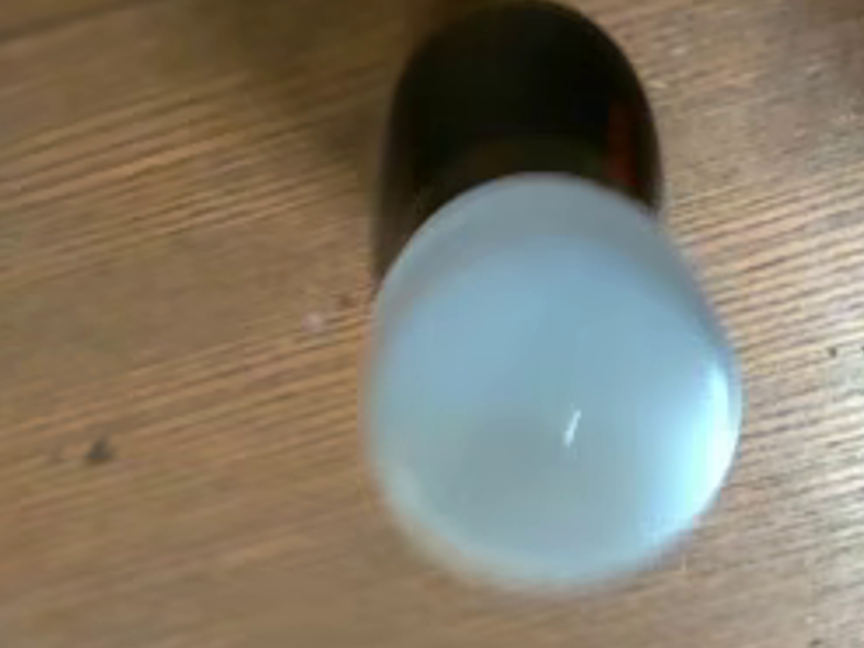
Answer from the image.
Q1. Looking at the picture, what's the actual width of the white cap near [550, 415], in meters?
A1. In reality, the white cap near [550, 415] is 0.028 m wide.

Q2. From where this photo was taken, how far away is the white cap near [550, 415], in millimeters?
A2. The distance from the camera to the white cap near [550, 415] is 85 mm.

